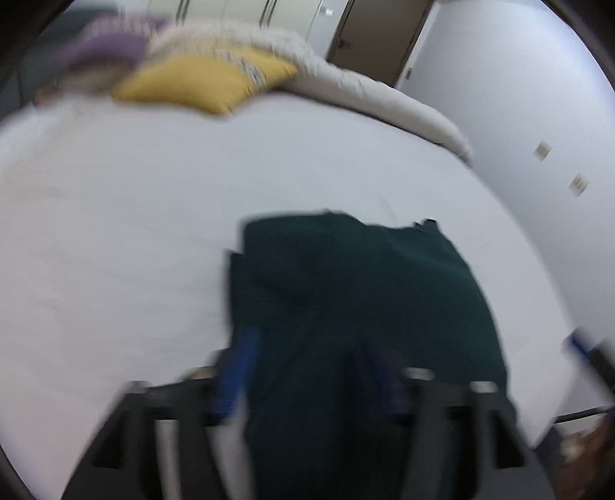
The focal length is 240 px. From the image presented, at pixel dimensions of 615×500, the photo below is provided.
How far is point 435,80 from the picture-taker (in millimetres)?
1576

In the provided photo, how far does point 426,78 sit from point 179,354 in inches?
115.49

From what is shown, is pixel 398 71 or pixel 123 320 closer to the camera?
pixel 123 320

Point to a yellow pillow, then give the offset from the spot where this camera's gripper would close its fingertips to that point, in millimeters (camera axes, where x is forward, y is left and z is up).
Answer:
[204,81], offset (257, 246, 465)

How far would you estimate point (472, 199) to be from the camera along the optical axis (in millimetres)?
497

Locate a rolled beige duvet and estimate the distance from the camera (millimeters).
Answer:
(369, 100), 664 millimeters

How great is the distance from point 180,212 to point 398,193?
1.068 ft

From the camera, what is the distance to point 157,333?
0.443 ft

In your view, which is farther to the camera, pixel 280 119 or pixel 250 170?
pixel 280 119

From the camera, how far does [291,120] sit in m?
0.480

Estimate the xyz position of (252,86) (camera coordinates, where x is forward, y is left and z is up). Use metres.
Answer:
(0.476, 0.147, 0.467)

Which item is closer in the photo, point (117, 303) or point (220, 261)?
point (117, 303)

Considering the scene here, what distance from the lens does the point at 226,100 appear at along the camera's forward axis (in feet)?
1.349

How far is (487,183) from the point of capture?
123.1 centimetres

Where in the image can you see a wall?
(538, 115)

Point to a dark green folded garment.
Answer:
[358,300]

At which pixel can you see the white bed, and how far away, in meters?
[154, 231], 0.187 meters

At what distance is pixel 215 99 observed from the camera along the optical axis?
0.398 meters

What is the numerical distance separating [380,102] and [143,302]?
890 millimetres

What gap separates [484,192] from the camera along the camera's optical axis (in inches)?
23.09

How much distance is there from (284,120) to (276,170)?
266 millimetres

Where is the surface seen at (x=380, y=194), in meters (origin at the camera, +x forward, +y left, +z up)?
(0.338, -0.111, 0.105)
